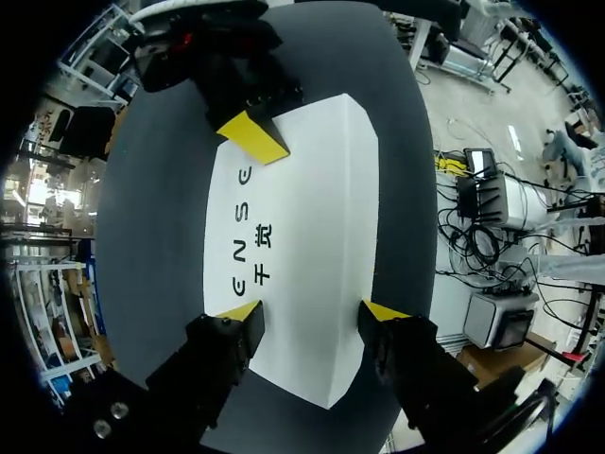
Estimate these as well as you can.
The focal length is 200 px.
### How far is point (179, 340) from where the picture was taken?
That's 22.1 cm.

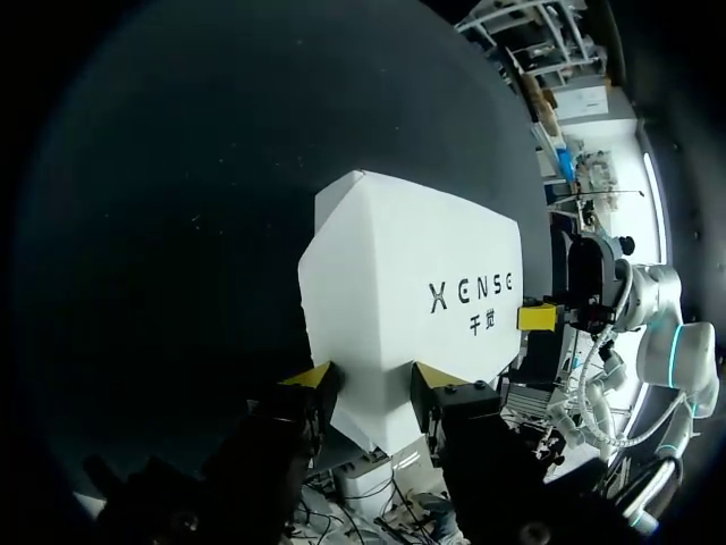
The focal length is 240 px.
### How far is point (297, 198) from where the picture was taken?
That's 11.8 cm.

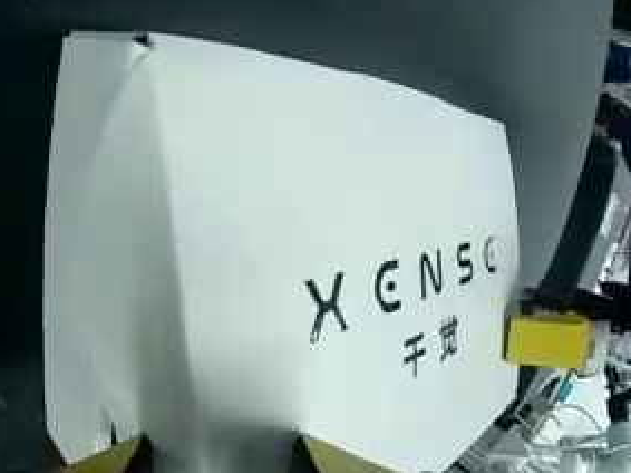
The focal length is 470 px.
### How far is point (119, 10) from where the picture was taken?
That's 11.4 cm.

